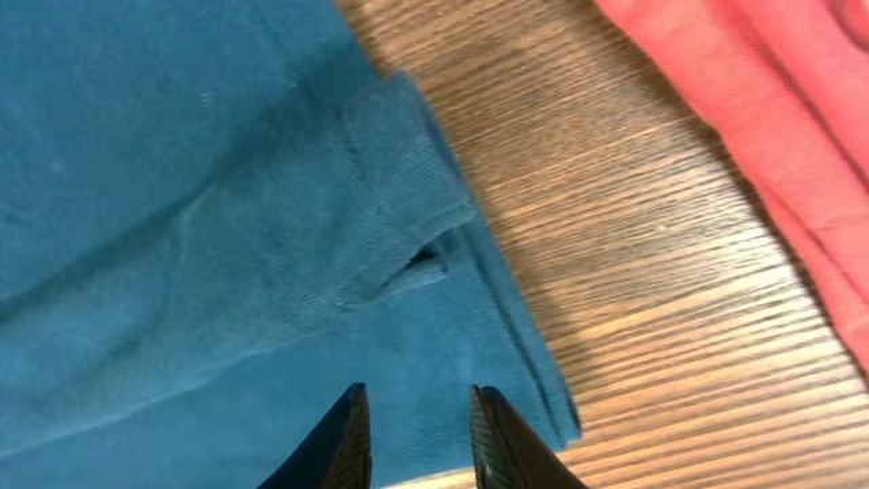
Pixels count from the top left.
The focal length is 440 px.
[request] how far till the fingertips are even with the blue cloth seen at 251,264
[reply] around 49 millimetres
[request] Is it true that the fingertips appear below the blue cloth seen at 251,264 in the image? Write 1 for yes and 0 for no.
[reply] 1
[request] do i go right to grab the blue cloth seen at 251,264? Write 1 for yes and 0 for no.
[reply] 0
